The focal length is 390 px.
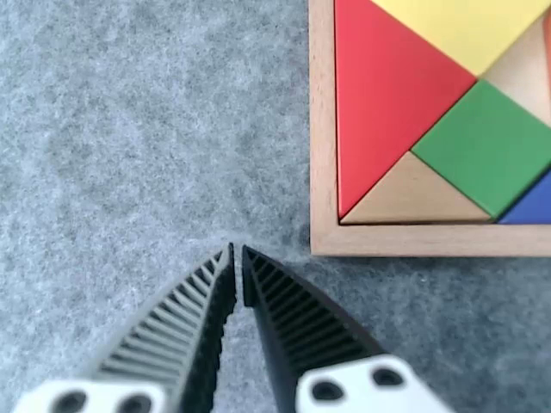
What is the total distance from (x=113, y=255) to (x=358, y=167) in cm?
10.4

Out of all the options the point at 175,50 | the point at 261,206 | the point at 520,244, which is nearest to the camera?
the point at 520,244

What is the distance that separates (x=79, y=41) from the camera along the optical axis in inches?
7.21

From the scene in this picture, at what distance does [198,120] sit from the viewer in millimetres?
164

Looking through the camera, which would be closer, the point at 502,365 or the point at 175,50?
the point at 502,365

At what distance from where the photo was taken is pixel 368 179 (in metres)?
0.14

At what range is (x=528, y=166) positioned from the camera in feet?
0.42

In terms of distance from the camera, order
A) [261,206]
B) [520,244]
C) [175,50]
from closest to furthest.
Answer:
1. [520,244]
2. [261,206]
3. [175,50]

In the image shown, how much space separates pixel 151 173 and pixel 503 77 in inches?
5.55

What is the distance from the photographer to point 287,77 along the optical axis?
160mm

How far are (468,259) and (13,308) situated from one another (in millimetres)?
180

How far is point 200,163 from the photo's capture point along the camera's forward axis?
0.525ft

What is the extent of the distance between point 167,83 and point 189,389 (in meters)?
0.13

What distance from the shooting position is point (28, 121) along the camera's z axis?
0.587ft

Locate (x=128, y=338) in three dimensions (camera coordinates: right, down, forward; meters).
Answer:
(-0.033, 0.029, 0.088)

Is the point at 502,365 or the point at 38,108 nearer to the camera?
the point at 502,365

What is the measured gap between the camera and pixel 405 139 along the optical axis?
0.446 ft

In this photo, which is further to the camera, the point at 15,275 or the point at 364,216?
the point at 15,275

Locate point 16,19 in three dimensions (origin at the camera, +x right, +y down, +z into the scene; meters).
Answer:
(-0.129, -0.095, 0.194)

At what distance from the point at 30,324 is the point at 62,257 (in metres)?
0.03

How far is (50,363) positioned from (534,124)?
0.20 m

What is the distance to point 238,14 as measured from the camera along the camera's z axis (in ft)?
0.56

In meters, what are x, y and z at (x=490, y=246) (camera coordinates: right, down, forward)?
(0.070, 0.012, 0.126)
